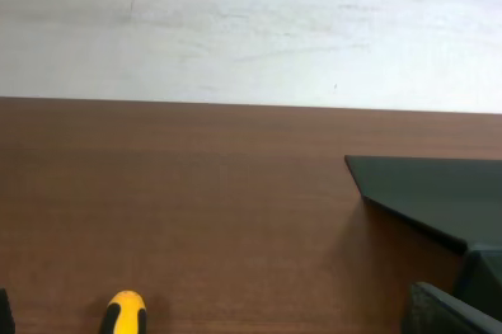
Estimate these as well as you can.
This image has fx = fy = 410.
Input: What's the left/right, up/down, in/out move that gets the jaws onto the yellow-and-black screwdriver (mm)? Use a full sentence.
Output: In the tool frame, the yellow-and-black screwdriver is offset from the fingertips by 52 mm left, 130 mm down and 107 mm forward.
